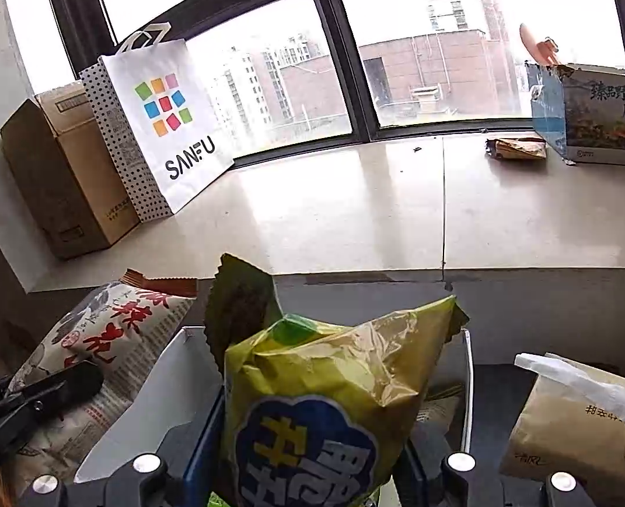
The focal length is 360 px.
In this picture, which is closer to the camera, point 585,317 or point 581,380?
point 581,380

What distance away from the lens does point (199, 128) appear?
85.5 centimetres

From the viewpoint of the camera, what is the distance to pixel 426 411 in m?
0.259

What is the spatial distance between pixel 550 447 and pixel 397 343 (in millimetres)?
212

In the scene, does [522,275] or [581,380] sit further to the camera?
[522,275]

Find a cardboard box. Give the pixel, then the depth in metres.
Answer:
(61,173), 0.618 metres

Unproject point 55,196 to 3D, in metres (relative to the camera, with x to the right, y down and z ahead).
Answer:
(-0.575, -0.152, 0.656)

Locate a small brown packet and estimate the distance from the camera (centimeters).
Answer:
[516, 148], 47.9 centimeters

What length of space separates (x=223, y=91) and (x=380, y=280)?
792mm

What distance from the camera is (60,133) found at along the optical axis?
22.70 inches

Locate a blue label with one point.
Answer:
(325, 412)

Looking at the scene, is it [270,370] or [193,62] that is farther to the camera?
[193,62]

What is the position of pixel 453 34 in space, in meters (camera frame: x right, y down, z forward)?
(0.313, -0.502, 0.650)

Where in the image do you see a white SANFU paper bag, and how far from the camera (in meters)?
[167, 127], 0.751 meters

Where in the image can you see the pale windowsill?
(366, 203)

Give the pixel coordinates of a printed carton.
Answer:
[615,115]

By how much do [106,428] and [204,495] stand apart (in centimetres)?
11.3

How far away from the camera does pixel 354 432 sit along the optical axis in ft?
0.232

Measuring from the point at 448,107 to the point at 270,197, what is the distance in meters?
0.478

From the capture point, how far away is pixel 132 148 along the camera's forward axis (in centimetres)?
68.3

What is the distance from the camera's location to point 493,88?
0.683 m

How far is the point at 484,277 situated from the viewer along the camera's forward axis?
30.1 cm

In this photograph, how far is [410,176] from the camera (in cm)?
54.6
